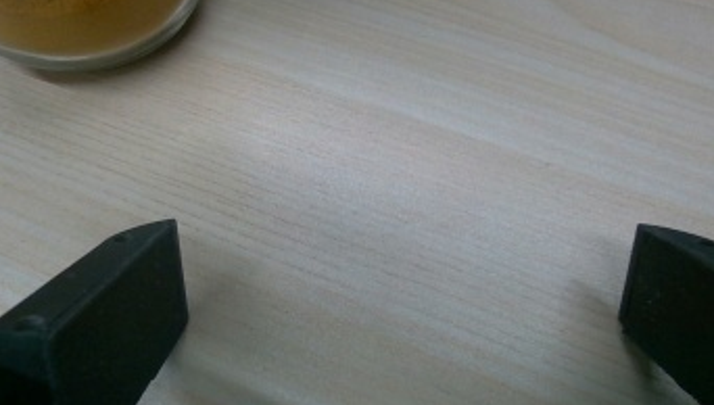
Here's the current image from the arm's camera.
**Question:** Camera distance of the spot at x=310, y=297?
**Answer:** 81 millimeters.

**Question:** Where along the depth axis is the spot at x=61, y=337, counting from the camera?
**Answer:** 43 millimeters.

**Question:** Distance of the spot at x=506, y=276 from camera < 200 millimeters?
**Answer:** Yep.

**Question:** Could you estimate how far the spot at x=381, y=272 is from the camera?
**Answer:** 83 millimeters.

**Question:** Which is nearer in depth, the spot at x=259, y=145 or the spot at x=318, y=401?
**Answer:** The spot at x=318, y=401.

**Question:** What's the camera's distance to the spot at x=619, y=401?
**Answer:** 72 millimeters.

